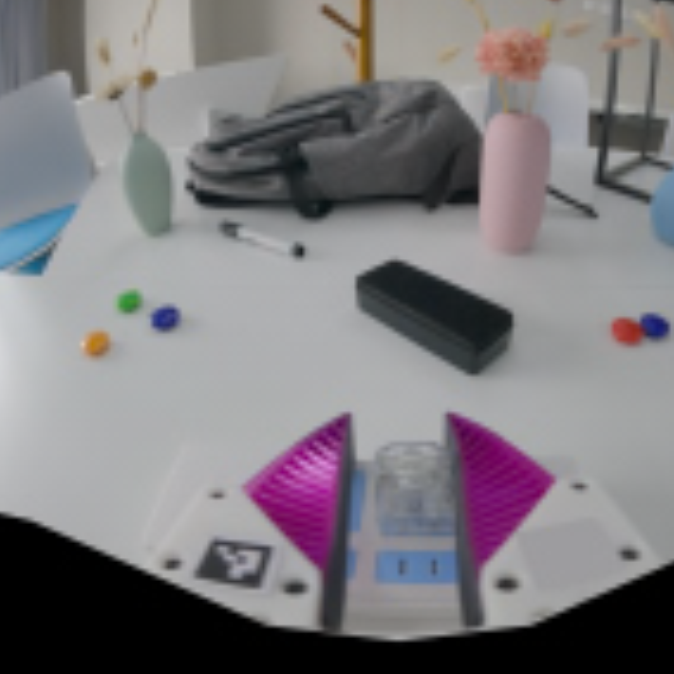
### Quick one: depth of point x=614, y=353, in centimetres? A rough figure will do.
about 29 centimetres

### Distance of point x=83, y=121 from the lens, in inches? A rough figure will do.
about 52 inches

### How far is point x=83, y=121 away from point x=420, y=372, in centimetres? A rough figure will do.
about 178 centimetres

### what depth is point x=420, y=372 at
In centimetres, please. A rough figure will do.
about 30 centimetres

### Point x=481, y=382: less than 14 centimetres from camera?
no

